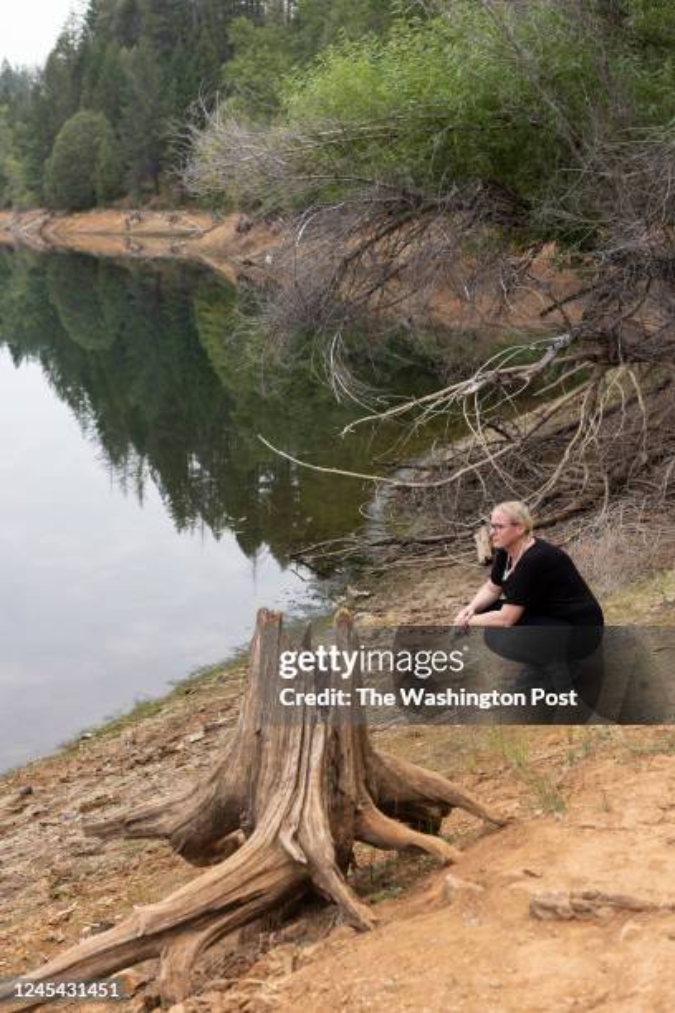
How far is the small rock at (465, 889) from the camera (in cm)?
482.8
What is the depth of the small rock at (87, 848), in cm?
805.1
